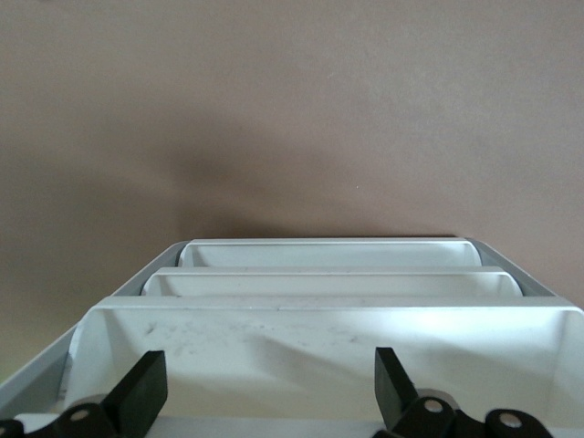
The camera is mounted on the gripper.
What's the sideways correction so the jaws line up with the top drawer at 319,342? Right: 2.4 cm.
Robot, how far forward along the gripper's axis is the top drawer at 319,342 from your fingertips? About 2.2 cm.
